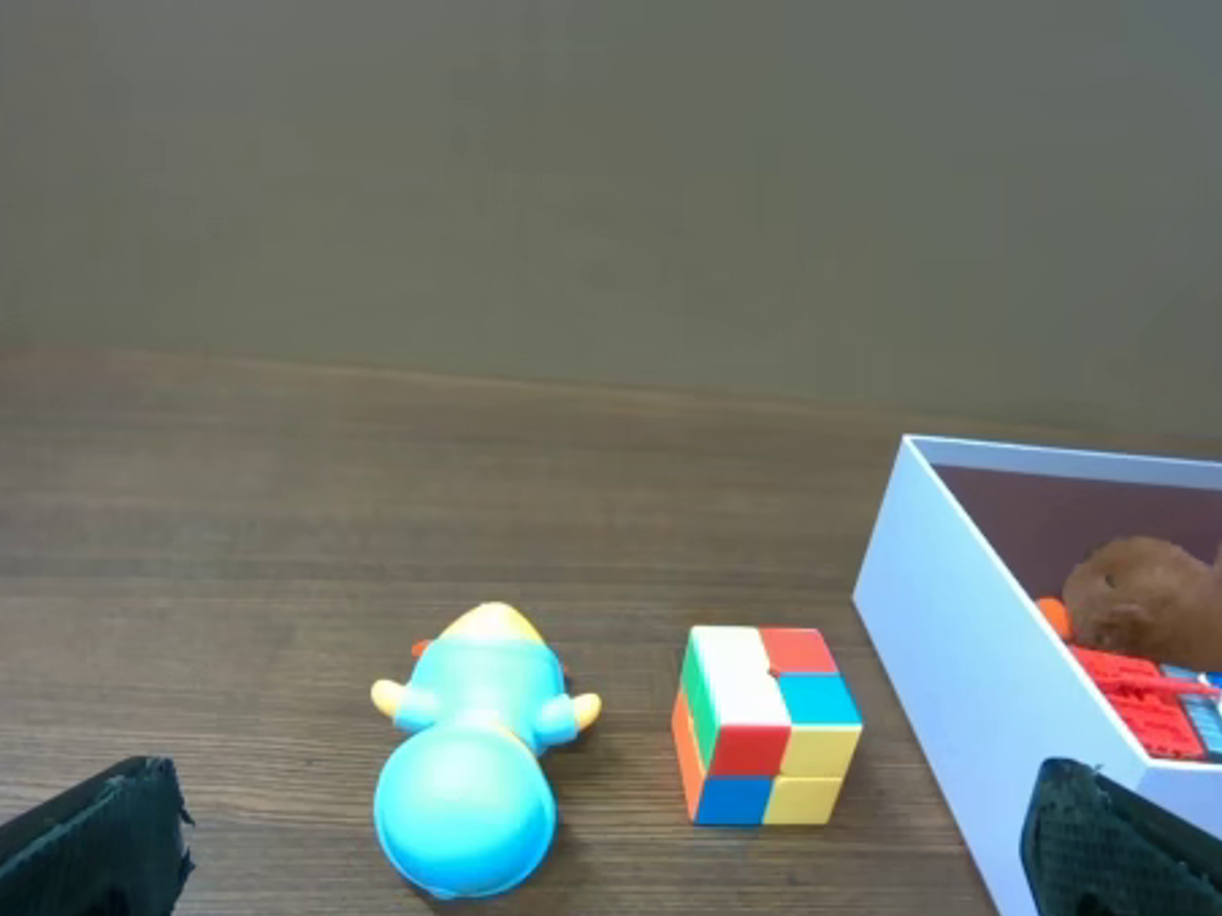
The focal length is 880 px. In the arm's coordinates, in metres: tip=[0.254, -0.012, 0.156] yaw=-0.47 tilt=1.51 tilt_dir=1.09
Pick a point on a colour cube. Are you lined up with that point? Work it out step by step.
Colour cube: pixel (765, 719)
Where the gripper would land if it went straight down: below the picture
Gap right in the picture ≈ 0.064 m
Gap up in the picture ≈ 0.143 m
Picture right, in the arm's axes = (cos(yaw), sin(yaw)) = (cos(-0.47), sin(-0.47)) = (0.892, -0.453)
Picture up, in the arm's axes = (-sin(yaw), cos(yaw)) = (0.453, 0.892)
Move = gap right · picture right + gap up · picture up = 0.064 · (0.892, -0.453) + 0.143 · (0.453, 0.892) = (0.122, 0.099) m
New position = tip + move = (0.254, -0.012) + (0.122, 0.099) = (0.376, 0.087) m
Length of the move = √(0.122² + 0.099²) = 0.157 m
Lined up (within 0.02 m)? 0.157 ≥ 0.02, so no
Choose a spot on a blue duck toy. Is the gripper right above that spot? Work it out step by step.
Blue duck toy: pixel (464, 814)
Where the gripper would land if it went straight down: below the picture
Gap right in the picture ≈ -0.026 m
Gap up in the picture ≈ 0.104 m
Picture right, in the arm's axes = (cos(yaw), sin(yaw)) = (cos(-0.47), sin(-0.47)) = (0.892, -0.453)
Picture up, in the arm's axes = (-sin(yaw), cos(yaw)) = (0.453, 0.892)
Move = gap right · picture right + gap up · picture up = -0.026 · (0.892, -0.453) + 0.104 · (0.453, 0.892) = (0.024, 0.105) m
New position = tip + move = (0.254, -0.012) + (0.024, 0.105) = (0.278, 0.093) m
Length of the move = √(0.024² + 0.105²) = 0.108 m
Lined up (within 0.02 m)? 0.108 ≥ 0.02, so no
